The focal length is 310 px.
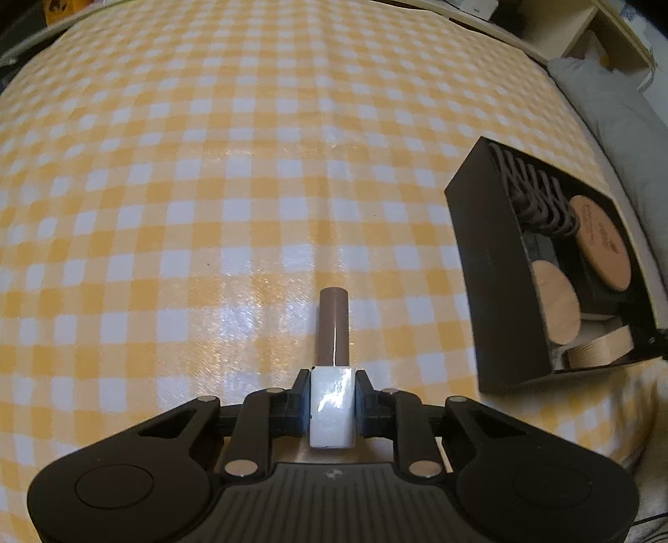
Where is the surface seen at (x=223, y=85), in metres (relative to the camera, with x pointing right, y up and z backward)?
(-0.103, 0.202, -0.223)

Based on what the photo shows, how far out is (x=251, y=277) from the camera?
180 mm

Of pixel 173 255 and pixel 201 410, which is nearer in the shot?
pixel 201 410

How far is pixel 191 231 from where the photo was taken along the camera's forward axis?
18.0 cm

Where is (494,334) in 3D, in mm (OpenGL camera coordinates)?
(101, -19, -180)

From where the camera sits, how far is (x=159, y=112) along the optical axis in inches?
7.84

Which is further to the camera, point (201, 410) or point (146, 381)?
point (146, 381)

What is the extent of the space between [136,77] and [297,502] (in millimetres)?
362

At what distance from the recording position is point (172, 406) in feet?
0.47

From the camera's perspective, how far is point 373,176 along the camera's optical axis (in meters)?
0.23

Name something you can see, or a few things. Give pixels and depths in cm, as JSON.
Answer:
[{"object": "white block", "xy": [332, 411], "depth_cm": 13.0}, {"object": "yellow-and-white checked cloth", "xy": [208, 188], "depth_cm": 19.2}, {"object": "box", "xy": [493, 267], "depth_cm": 18.5}, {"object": "brown cylinder", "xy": [334, 328], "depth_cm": 15.1}]

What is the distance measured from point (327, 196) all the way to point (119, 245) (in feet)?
0.48

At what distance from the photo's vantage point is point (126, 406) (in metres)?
0.14

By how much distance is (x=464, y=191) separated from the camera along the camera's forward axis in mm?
215

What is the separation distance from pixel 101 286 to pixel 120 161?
0.10m

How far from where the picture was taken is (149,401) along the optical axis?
0.14 metres

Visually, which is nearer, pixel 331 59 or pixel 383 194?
pixel 383 194
